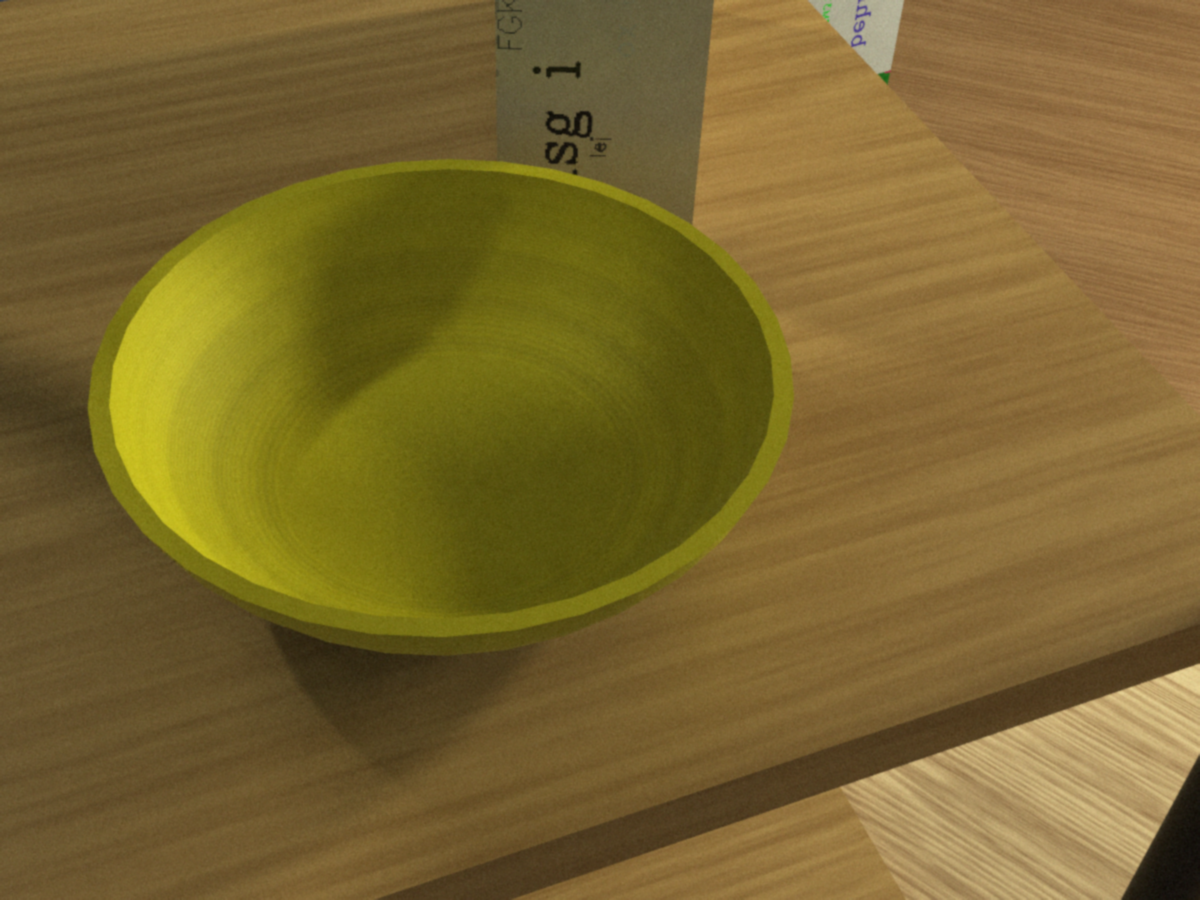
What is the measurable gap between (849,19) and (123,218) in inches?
12.86

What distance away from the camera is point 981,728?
23.8 cm

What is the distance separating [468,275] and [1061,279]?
0.114 m

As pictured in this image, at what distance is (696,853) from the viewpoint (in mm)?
453

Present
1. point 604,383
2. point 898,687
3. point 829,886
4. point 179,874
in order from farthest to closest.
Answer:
point 829,886, point 604,383, point 898,687, point 179,874

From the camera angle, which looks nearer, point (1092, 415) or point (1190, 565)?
point (1190, 565)

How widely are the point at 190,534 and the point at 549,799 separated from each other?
63 millimetres

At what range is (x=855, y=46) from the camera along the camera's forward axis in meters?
0.564

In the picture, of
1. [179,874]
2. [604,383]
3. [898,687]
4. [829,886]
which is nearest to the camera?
[179,874]

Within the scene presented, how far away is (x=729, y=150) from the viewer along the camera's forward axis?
1.070 ft

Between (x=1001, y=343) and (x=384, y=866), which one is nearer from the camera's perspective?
(x=384, y=866)

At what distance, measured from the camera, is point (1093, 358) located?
0.932 ft

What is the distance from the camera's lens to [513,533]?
24.4 centimetres

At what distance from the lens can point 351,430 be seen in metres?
0.259

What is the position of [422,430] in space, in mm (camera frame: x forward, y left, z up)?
(259, 29, 3)

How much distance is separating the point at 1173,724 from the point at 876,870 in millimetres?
123

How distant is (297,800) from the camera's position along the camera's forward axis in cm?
21.4

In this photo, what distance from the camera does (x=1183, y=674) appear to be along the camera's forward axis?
0.520m

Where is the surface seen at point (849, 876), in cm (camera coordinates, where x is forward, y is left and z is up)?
(45.0, -7.1, -12.2)

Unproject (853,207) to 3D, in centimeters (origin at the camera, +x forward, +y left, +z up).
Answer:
(31.4, -5.1, 4.8)

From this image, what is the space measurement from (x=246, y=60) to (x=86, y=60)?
0.112ft

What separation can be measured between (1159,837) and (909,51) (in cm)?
56.1

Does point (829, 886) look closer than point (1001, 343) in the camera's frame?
No
